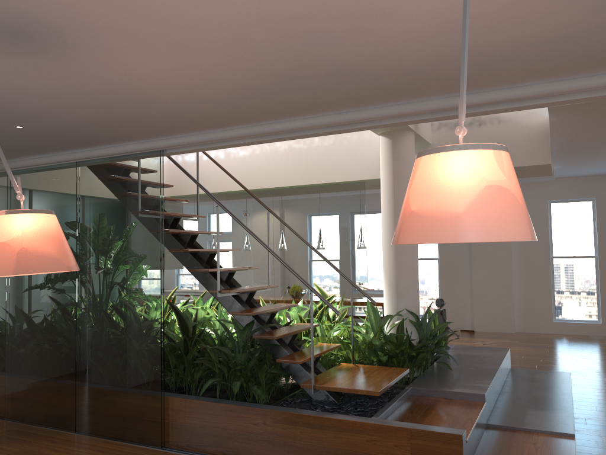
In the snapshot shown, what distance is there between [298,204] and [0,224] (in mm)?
4532

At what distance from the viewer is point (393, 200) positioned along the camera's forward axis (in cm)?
479

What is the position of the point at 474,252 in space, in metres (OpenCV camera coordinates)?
(3.16, 0.45, 9.68)

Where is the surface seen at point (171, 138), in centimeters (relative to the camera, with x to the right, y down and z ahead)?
(-98, -67, 392)

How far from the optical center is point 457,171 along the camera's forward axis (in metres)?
1.23

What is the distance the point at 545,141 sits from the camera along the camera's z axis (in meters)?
5.00

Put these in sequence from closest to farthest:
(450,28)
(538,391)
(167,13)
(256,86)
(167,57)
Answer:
1. (167,13)
2. (450,28)
3. (167,57)
4. (256,86)
5. (538,391)

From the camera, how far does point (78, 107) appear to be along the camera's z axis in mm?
3121

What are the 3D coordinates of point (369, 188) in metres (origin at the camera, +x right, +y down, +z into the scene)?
(0.84, -0.49, 6.59)

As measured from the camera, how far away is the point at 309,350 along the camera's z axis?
13.7 ft

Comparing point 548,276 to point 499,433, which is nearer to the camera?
point 499,433

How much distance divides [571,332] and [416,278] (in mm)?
5713

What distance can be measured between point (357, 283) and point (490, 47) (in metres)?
3.89

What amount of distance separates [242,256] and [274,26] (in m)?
4.75

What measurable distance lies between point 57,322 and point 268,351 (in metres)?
1.88

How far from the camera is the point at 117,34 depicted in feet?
6.95

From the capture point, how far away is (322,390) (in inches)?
145

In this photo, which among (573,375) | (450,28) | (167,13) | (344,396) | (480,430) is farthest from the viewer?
(573,375)

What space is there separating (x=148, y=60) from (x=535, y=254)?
8.56 meters

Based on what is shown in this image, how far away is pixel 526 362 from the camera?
22.5ft

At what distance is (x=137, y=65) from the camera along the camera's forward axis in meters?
2.46

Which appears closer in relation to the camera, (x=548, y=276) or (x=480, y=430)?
(x=480, y=430)

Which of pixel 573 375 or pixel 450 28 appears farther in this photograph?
pixel 573 375
